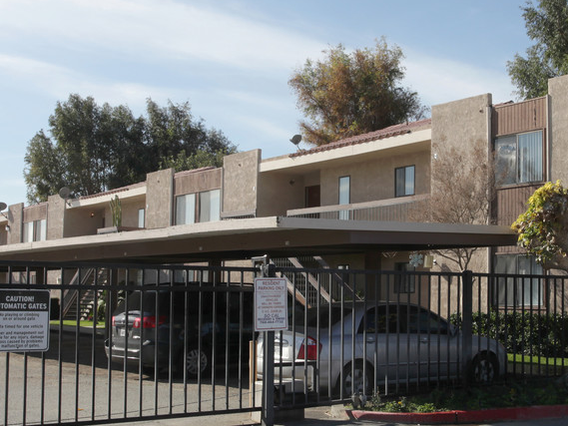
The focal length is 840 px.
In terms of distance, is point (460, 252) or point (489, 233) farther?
point (460, 252)

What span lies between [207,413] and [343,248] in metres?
8.12

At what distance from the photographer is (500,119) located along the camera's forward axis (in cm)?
2274

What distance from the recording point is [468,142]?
23.2 m

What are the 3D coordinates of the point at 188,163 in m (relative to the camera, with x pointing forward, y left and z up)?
(54.21, 6.03, 3.16)

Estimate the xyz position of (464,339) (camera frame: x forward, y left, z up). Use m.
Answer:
(12.04, -2.63, -1.85)

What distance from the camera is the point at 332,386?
11.6 meters

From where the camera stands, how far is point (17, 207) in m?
50.0

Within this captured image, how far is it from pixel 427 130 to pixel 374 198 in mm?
3894

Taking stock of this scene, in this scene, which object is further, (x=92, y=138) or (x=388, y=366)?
(x=92, y=138)

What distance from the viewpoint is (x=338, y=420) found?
1090 cm

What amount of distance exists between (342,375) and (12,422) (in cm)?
416

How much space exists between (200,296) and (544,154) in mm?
14193

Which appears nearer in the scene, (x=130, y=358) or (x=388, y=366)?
(x=388, y=366)

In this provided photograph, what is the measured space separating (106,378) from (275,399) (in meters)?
6.66

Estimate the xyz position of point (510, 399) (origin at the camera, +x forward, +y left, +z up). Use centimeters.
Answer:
(1144, -314, -260)

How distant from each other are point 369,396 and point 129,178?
4913cm

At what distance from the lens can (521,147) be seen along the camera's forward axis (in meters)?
22.1

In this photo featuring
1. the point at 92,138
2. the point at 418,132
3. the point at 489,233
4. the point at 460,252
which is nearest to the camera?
the point at 489,233

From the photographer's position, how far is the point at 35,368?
18.2m

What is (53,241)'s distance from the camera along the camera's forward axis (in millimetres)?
22035

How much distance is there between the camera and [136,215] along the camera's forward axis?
137 feet

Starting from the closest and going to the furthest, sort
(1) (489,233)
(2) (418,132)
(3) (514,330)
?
(3) (514,330)
(1) (489,233)
(2) (418,132)
